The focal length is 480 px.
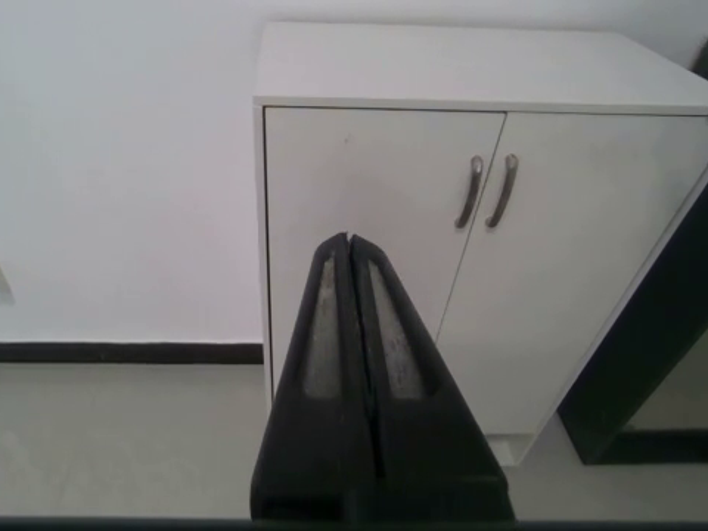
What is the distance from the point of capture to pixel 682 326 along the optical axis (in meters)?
0.82

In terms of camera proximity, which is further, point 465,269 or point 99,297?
point 99,297

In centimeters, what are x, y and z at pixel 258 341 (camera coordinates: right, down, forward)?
(-23.0, 18.1, 114.4)

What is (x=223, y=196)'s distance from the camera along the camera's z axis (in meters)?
0.87

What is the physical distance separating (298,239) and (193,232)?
0.41m

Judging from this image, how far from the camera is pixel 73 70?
703 mm

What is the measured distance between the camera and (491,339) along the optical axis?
773 mm

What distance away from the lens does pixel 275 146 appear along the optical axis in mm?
503

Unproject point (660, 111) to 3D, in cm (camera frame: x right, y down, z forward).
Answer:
(32.3, -16.4, 54.6)

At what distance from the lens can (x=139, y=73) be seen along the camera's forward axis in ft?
2.36

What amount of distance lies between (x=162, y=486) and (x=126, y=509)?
0.11 m

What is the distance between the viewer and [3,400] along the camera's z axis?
1.03 m

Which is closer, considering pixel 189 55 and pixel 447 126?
pixel 447 126

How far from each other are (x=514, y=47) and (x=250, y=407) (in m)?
0.88

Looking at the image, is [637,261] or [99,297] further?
[99,297]

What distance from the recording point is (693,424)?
107.7cm

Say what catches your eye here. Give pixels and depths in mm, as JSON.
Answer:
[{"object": "handles", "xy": [474, 193], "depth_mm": 574}, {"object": "cabinet", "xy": [474, 67], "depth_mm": 592}]

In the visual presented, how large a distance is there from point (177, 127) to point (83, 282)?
1.397 ft
